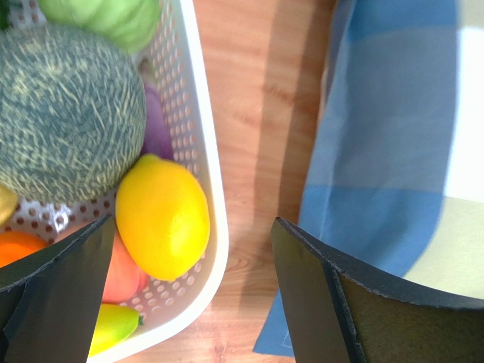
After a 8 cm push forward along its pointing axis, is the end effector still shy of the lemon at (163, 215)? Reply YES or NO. NO
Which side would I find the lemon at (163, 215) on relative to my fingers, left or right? left
